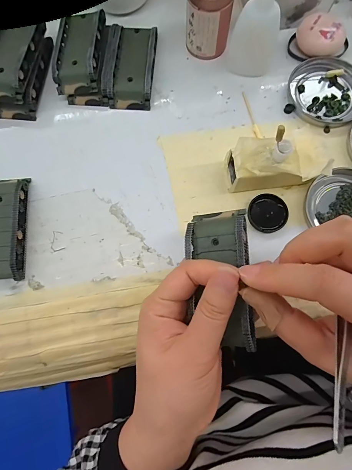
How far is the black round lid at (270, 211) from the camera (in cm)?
26.4
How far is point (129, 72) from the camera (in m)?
0.291
